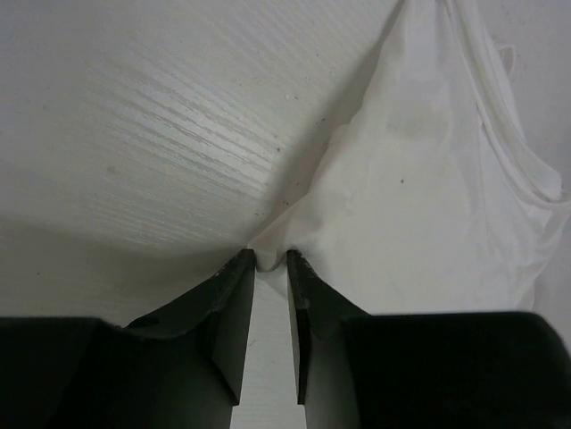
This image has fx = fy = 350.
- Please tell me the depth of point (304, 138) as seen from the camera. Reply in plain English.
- Relative to the camera, point (304, 138) sits at a depth of 6.2 inches.
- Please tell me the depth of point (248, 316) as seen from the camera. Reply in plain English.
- Relative to the camera, point (248, 316) sits at a depth of 5.9 inches.
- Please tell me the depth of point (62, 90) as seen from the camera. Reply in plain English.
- Relative to the camera, point (62, 90) sits at a depth of 4.0 inches.
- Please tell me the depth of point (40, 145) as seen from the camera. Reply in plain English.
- Relative to the camera, point (40, 145) sits at a depth of 4.0 inches.
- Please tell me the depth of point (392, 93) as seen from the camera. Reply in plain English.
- Relative to the camera, point (392, 93) sits at a depth of 7.2 inches.
